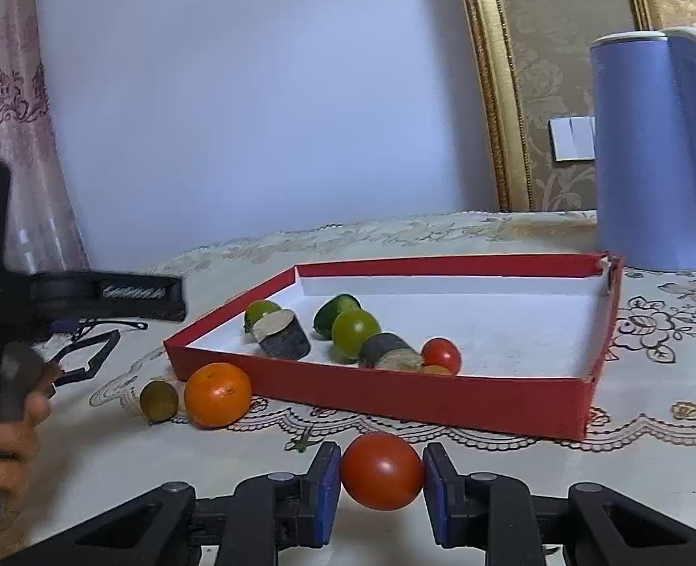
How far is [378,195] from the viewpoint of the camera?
1121 mm

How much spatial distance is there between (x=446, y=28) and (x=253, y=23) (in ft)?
1.519

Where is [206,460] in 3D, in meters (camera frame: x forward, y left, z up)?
(0.262, 0.084, -0.102)

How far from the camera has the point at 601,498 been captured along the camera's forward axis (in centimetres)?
7.4

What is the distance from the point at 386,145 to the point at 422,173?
0.103 metres

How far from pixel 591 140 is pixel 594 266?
2.171ft

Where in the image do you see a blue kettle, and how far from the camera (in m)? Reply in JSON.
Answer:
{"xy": [667, 149], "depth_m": 0.357}

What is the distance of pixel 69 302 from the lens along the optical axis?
0.667 feet

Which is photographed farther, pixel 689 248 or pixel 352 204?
pixel 352 204

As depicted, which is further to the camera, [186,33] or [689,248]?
[186,33]

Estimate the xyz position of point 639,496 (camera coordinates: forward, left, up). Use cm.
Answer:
(16.0, -12.1, -8.6)

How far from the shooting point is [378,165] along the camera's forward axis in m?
1.100

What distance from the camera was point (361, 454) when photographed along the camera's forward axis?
0.411ft

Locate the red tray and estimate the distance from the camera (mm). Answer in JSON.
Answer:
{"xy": [451, 393], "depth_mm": 231}

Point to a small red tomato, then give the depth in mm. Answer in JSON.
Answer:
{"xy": [442, 355], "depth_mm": 280}

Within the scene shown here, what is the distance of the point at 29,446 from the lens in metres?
0.199

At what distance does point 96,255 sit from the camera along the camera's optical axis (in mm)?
1384

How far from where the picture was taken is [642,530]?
0.209ft

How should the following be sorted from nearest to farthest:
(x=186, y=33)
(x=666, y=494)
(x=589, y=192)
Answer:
1. (x=666, y=494)
2. (x=589, y=192)
3. (x=186, y=33)

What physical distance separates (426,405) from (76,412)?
302mm

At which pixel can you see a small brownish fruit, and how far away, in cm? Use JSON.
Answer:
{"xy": [159, 401], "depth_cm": 31.0}
